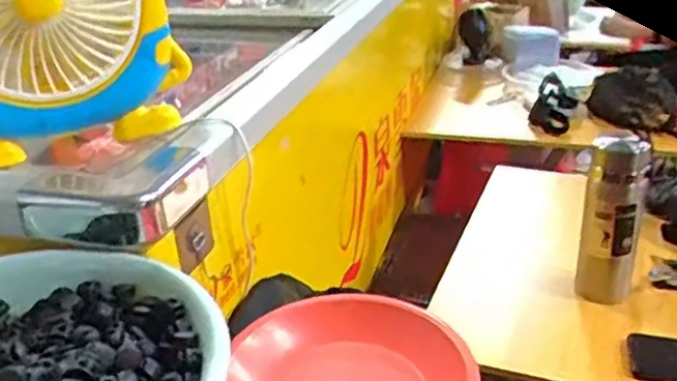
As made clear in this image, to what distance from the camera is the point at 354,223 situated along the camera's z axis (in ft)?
4.206

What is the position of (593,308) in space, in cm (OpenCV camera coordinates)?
(36.8, 17.0, 100.9)

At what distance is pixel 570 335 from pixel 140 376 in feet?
2.485

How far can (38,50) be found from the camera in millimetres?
664

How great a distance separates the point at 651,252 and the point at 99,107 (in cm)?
87.2

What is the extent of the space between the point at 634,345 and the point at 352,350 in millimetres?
515

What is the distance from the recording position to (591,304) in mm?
1009

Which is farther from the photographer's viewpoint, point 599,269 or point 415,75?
point 415,75

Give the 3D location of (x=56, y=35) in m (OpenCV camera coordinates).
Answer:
(-0.269, -0.148, 0.666)

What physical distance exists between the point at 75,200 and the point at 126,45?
0.197m

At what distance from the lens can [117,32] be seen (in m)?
0.712

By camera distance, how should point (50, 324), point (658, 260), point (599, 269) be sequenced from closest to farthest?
point (50, 324) < point (599, 269) < point (658, 260)

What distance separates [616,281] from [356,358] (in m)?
0.567

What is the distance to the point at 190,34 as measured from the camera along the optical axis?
1.553 m

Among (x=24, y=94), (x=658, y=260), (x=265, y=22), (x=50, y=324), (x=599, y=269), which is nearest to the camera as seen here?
(x=50, y=324)

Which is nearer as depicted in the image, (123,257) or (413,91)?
(123,257)

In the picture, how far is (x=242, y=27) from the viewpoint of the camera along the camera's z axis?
4.464ft

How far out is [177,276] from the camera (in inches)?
20.87

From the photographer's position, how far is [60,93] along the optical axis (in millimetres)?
686

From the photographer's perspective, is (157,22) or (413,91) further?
(413,91)

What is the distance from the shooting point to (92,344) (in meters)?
0.476

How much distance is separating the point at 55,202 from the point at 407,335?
1.027 feet

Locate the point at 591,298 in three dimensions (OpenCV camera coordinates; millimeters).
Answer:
(366, 157, 1012)
